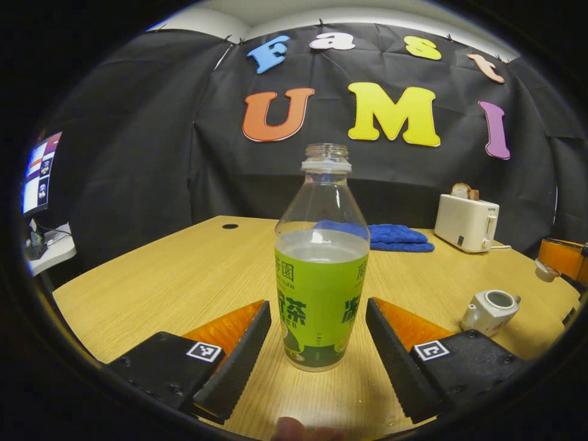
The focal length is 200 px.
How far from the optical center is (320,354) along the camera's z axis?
11.6 cm

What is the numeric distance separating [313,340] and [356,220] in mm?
100

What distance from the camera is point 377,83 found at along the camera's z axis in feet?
1.56

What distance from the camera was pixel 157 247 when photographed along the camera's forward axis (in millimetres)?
395

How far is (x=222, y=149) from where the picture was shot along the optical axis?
689 mm

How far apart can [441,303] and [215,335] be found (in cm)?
26.9

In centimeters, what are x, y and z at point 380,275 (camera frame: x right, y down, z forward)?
(13.9, 10.2, 28.6)

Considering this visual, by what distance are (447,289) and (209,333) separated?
316 mm

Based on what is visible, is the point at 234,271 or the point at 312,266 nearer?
the point at 312,266

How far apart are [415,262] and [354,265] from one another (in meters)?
0.30

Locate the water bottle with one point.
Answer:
(320,269)

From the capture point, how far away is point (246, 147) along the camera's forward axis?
0.66 m

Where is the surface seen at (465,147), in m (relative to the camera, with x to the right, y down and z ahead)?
(0.604, -0.310, 0.451)

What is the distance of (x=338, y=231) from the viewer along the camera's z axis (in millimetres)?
103

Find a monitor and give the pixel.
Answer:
(40, 175)

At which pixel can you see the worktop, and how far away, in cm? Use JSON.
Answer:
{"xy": [170, 282], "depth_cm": 25.3}

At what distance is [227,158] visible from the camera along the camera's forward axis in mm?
687

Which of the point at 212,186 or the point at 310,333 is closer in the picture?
the point at 310,333

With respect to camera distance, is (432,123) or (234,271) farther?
(432,123)

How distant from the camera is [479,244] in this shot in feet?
1.01
